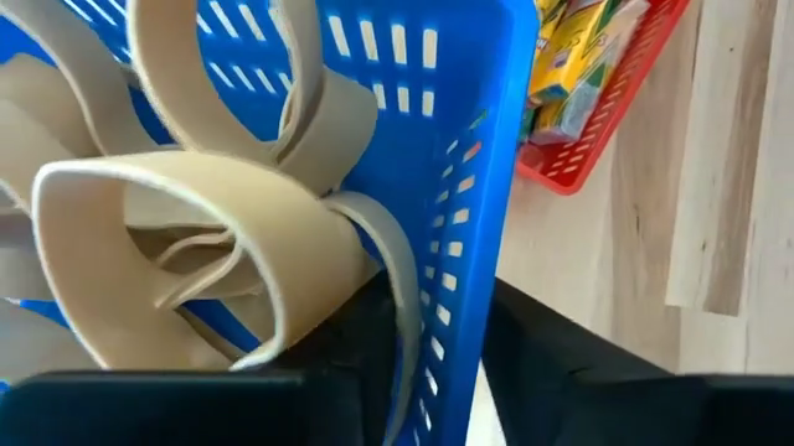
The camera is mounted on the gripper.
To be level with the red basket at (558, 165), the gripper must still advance 133 mm.
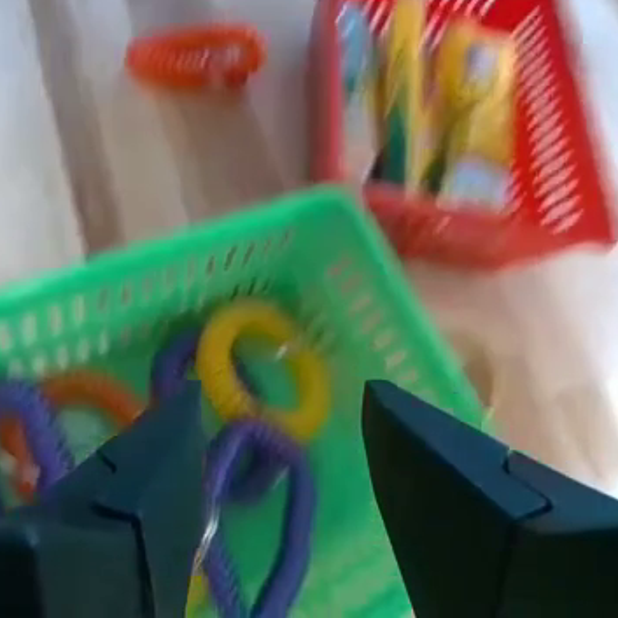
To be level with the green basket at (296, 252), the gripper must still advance 91 mm.
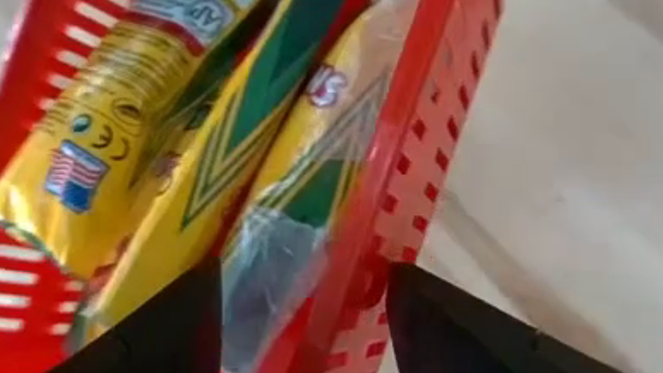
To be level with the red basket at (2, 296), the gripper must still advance 57 mm.
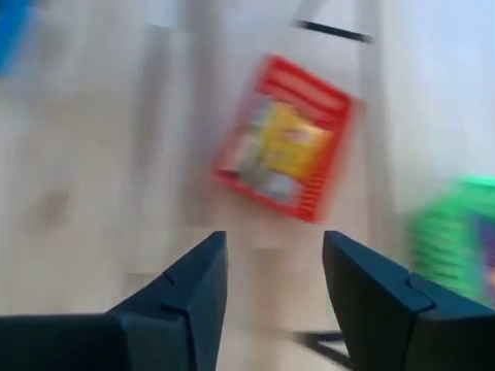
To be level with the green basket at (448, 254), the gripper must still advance 238 mm.
